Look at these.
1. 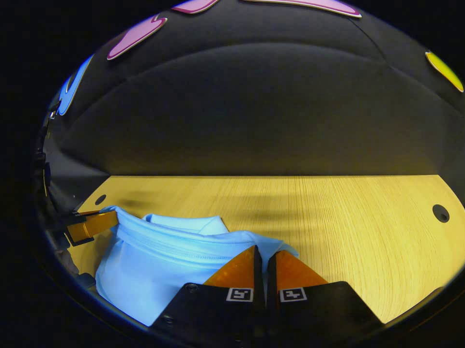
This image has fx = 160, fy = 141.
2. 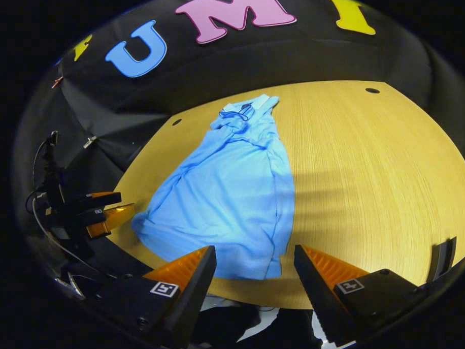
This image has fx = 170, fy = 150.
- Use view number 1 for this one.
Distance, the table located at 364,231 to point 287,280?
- 0.156 m
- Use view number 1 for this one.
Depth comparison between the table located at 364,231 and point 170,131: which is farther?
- point 170,131
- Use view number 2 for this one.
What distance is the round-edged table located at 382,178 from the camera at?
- 0.163 m
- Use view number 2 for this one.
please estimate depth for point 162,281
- 0.076 m
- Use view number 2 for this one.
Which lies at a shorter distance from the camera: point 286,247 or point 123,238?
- point 286,247
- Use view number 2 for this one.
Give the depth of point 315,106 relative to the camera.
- 0.359 m
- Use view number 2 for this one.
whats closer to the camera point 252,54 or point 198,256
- point 198,256
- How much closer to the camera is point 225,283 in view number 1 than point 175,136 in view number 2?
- 0.524 m
